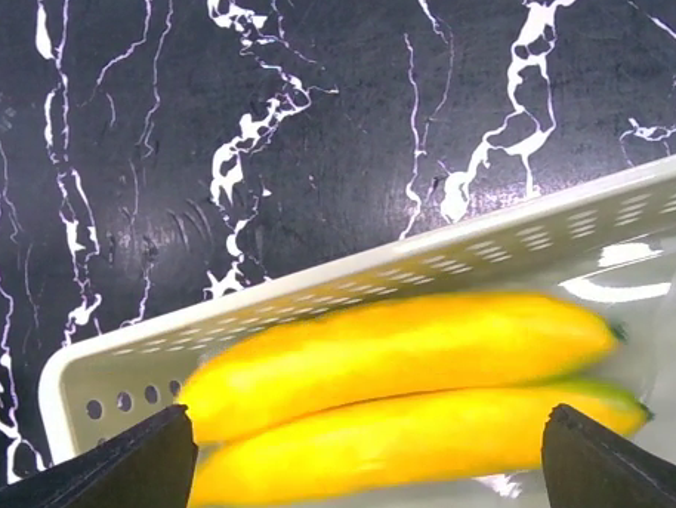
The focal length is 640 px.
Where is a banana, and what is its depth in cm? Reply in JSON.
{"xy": [450, 341], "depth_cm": 20.8}
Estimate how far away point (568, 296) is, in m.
0.247
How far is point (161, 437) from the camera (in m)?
0.125
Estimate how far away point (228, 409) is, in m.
0.220
